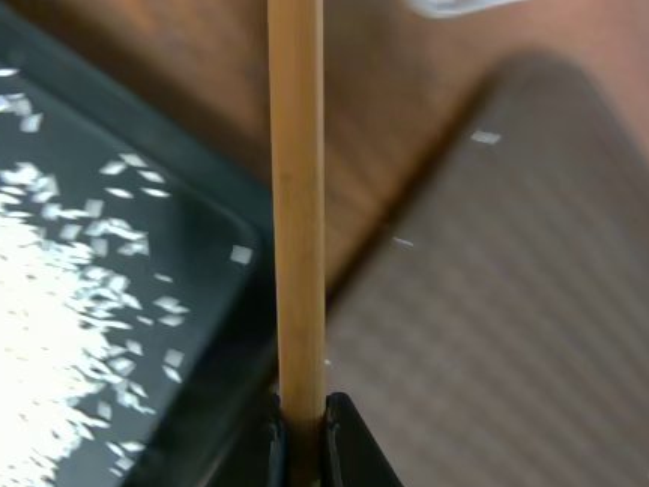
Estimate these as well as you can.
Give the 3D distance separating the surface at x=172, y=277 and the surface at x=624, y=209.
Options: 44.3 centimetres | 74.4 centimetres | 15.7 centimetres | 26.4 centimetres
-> 26.4 centimetres
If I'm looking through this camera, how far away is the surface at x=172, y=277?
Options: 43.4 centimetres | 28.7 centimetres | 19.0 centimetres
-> 19.0 centimetres
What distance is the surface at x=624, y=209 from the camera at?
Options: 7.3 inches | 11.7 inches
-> 11.7 inches
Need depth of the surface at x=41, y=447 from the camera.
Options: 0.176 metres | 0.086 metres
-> 0.176 metres
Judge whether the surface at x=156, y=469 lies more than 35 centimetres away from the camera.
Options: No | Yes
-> No
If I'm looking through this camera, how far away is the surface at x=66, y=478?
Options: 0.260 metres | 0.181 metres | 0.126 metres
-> 0.181 metres
